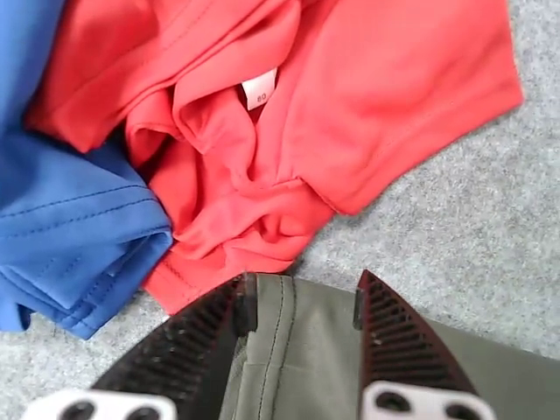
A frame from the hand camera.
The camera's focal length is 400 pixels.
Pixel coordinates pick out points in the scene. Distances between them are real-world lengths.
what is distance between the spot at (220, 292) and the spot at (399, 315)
Roughly 5 centimetres in a straight line.

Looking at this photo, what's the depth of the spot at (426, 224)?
It's 19 centimetres away.

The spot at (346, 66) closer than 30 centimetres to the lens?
Yes

